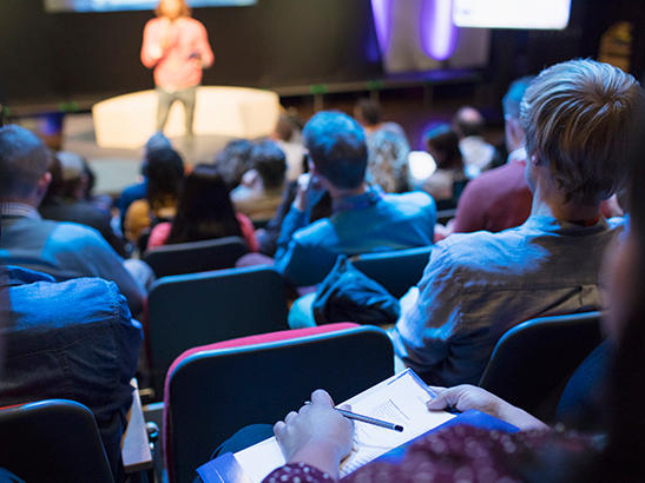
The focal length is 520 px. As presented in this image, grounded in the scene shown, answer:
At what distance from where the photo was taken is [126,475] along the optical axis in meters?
1.19

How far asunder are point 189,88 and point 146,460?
5.62 m

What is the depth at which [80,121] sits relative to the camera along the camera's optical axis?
736 centimetres

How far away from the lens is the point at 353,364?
1126 millimetres

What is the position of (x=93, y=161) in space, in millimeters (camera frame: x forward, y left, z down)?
(5995, 2603, -906)

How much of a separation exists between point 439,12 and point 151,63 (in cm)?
431

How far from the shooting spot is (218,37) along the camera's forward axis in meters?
8.39

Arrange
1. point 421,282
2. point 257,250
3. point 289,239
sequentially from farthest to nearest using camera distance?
1. point 257,250
2. point 289,239
3. point 421,282

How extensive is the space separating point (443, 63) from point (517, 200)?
708cm

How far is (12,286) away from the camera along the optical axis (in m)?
1.02

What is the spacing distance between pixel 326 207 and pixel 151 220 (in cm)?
102

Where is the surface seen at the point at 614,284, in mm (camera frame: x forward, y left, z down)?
(477, -271, 40)

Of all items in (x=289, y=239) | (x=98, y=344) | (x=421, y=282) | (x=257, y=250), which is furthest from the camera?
(x=257, y=250)

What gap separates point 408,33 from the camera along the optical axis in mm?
8082

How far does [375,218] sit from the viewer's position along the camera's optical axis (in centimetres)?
184

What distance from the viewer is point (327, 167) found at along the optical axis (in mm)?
1887

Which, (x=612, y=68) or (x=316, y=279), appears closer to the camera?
(x=612, y=68)

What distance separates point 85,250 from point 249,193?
1543 millimetres

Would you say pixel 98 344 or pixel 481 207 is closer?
pixel 98 344

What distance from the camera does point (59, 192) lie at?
259 centimetres

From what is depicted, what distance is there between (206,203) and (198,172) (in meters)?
0.14

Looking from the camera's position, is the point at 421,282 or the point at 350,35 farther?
the point at 350,35

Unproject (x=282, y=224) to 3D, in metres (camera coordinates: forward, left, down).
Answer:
(2.51, 0.19, -0.08)
